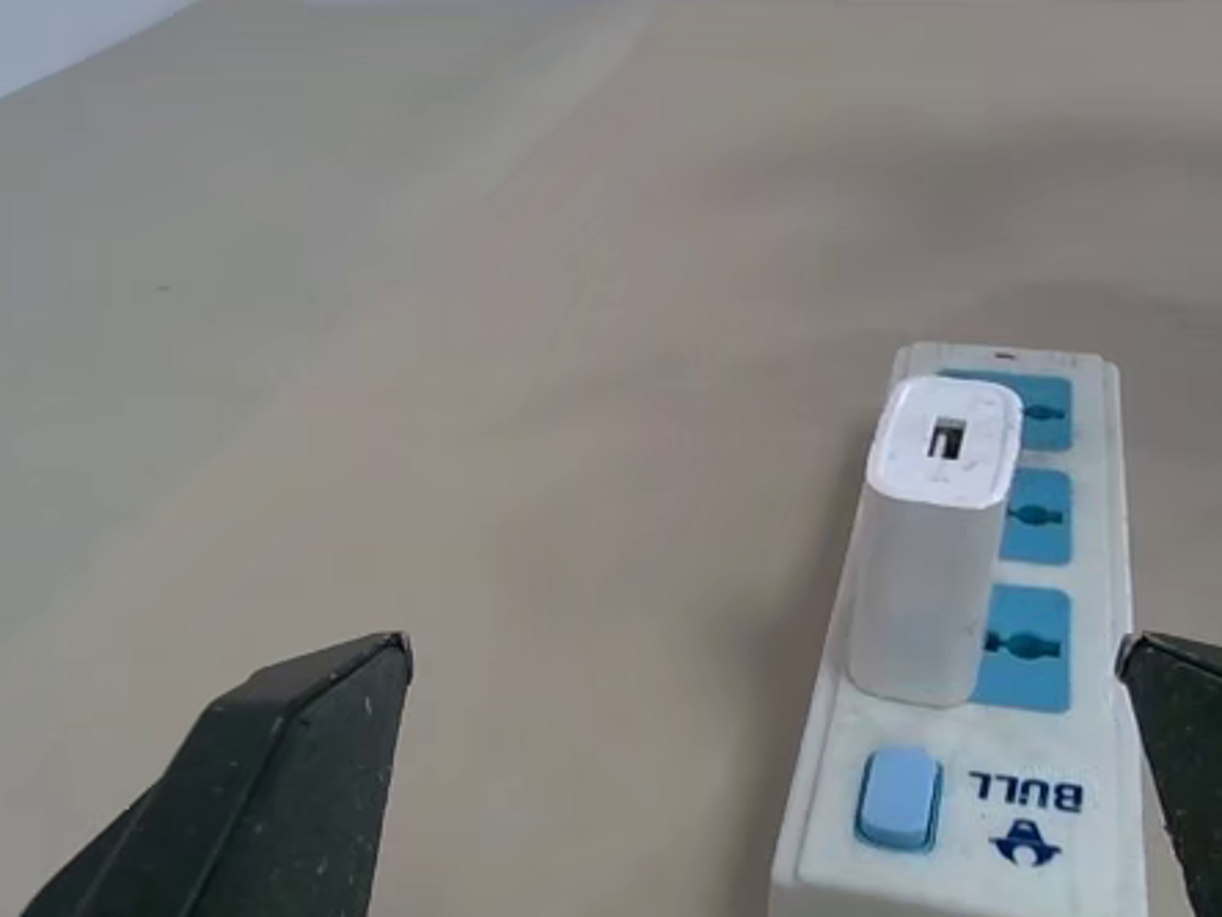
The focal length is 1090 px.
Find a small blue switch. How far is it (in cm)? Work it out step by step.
Location: (898, 799)
Edges: (859, 792), (938, 803)
Size in the image = √((938 - 859)² + (803 - 792)²) = 80 px
Physical size ≈ 1.2 cm
Distance from the camera = focal length × physical size / size in the image = 1090 × 1.2 / 80 = 16.4 cm
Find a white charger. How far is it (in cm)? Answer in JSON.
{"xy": [931, 541], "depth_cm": 16.2}
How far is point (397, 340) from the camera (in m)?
0.359
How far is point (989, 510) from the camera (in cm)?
15.7
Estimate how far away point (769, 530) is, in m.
0.267
